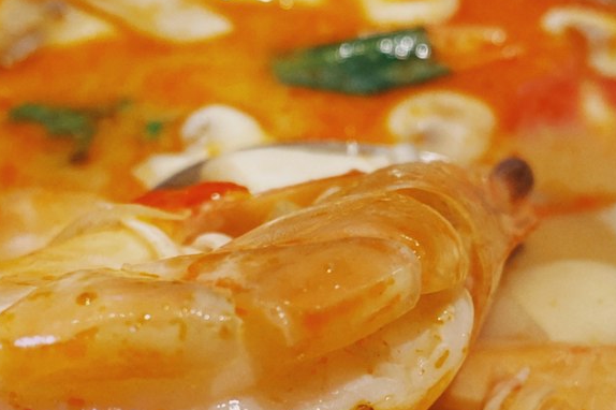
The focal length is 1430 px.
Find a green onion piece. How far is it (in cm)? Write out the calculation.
Position in the image: (363, 63)
Edge pixels: (273, 71), (444, 64)
Apparent span = √((444 − 273)² + (71 − 64)²) = 171 px
True span ≈ 4.3 cm
Distance = focal length × true span / apparent span = 1430 × 4.3 / 171 = 36.0 cm
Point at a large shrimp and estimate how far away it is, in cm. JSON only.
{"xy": [223, 328], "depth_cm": 18.2}
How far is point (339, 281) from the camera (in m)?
0.19
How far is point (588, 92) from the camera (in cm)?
35.7
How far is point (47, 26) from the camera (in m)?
0.36
